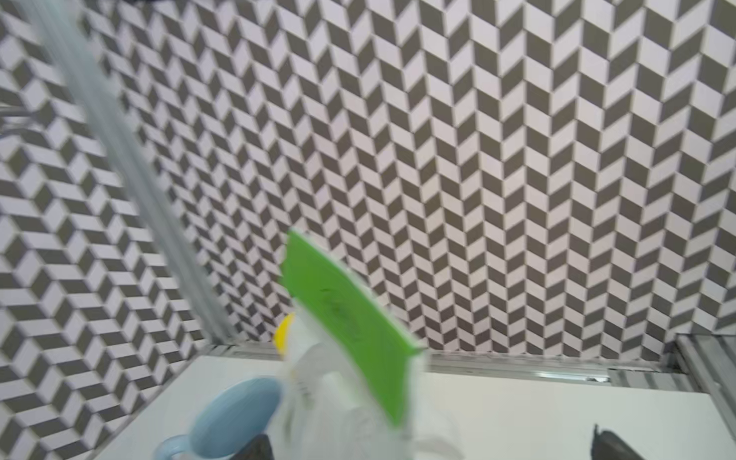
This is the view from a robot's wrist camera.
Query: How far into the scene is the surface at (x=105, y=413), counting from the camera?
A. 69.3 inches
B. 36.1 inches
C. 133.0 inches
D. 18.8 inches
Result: D.
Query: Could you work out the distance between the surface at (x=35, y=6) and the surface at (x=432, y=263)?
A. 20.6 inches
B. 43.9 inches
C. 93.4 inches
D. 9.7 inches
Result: A.
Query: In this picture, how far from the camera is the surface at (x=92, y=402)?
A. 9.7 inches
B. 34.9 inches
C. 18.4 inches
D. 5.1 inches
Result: C.
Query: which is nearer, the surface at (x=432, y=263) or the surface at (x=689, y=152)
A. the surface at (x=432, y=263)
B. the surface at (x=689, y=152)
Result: B.
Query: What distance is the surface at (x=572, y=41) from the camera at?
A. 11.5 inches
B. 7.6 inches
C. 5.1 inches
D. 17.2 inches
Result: A.
